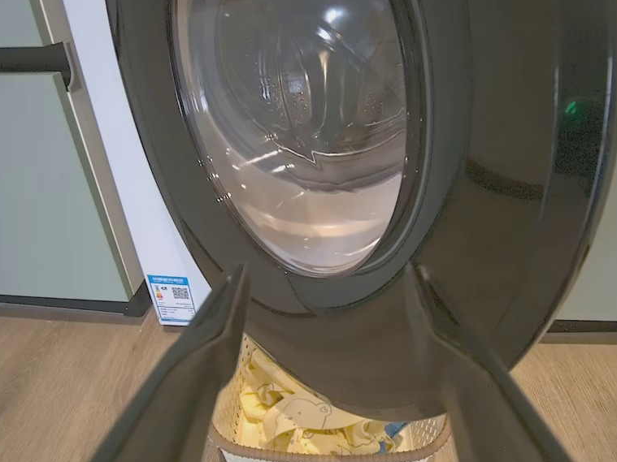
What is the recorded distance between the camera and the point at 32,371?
699mm

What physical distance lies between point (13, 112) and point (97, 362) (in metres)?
0.43

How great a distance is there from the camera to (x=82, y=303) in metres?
0.73

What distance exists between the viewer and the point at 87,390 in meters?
0.67

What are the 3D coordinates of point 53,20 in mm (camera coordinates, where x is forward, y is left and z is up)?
(445, 286, 236)

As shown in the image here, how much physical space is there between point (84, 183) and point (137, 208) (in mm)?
77

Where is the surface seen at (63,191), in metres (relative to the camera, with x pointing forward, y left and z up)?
(0.575, 0.343, 0.056)

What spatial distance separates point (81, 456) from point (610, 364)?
0.87 meters

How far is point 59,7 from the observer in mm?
441

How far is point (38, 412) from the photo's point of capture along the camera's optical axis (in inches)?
25.10

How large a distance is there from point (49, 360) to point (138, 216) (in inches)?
13.42

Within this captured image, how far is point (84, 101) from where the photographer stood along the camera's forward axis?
19.90 inches

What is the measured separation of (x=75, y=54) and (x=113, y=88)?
5.8 cm

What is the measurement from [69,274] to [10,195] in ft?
0.50

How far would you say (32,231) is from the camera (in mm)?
624

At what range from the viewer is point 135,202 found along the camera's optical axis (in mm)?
579

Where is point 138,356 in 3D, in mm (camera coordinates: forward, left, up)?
(718, 293, -217)

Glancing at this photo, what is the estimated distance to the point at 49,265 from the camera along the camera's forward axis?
666mm
